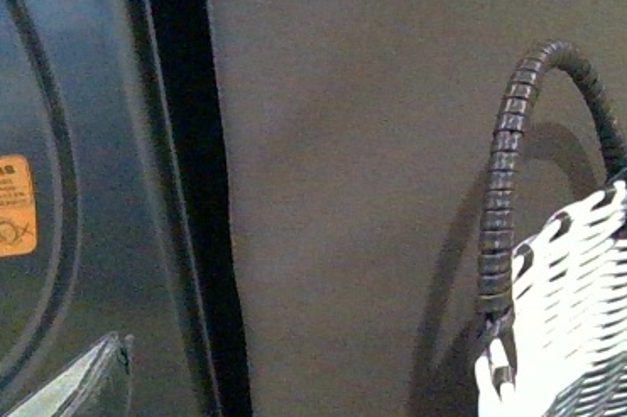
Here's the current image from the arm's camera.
finger-to-woven basket at column 588, row 289 gap ... 26.6 cm
